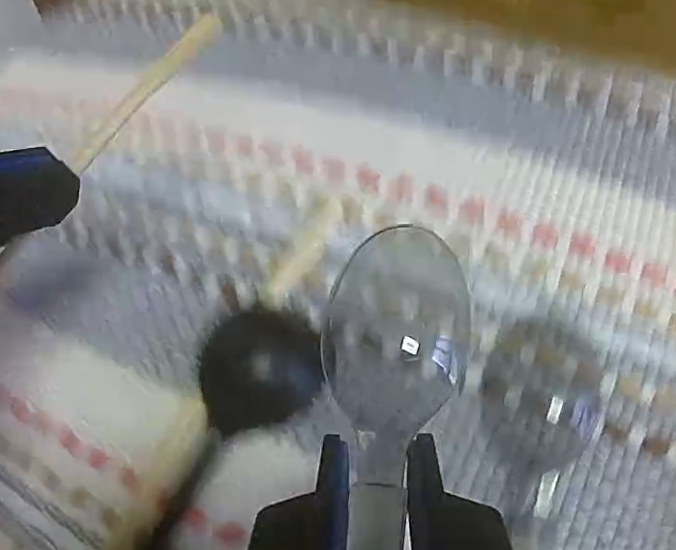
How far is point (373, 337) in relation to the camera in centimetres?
13.4

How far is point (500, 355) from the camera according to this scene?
17.4 cm

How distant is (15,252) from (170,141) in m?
0.081

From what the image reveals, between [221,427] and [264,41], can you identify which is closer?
[221,427]

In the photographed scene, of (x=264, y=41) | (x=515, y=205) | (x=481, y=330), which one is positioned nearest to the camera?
(x=481, y=330)

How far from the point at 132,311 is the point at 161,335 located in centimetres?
1.6

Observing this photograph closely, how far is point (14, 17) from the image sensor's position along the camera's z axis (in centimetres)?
58.4

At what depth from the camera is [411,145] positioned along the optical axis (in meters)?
0.220

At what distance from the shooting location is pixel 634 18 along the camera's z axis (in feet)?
0.690

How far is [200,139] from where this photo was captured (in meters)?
0.237

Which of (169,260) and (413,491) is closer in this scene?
(413,491)

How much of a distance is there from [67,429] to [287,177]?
120mm

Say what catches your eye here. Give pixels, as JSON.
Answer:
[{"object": "clear plastic spoon", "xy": [395, 329]}]

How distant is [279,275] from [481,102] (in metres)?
0.107

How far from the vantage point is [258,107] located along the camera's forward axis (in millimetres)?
242

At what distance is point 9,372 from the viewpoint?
19.7cm

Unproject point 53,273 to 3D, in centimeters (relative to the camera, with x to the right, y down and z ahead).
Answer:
(-11.2, -0.2, 21.6)

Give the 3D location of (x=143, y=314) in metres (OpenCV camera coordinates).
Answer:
(-0.068, 0.013, 0.200)
